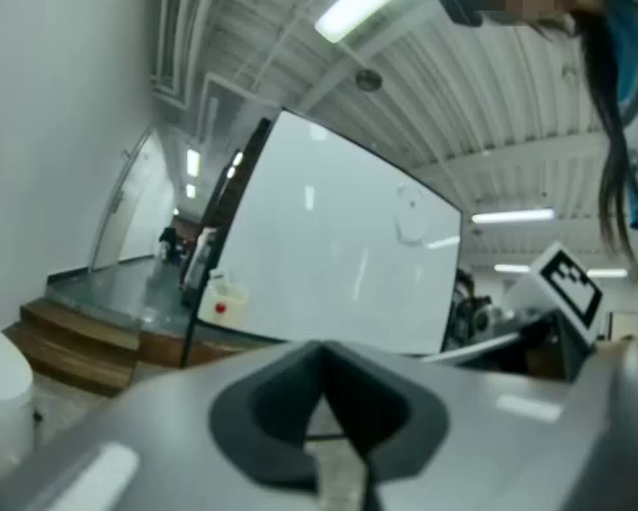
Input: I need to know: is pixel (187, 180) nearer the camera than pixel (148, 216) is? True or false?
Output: false
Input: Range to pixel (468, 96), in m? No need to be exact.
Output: approximately 1.2 meters
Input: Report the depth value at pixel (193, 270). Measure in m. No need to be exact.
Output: approximately 2.4 meters
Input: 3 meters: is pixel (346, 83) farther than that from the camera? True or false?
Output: false
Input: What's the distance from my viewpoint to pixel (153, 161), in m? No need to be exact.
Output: approximately 2.6 meters
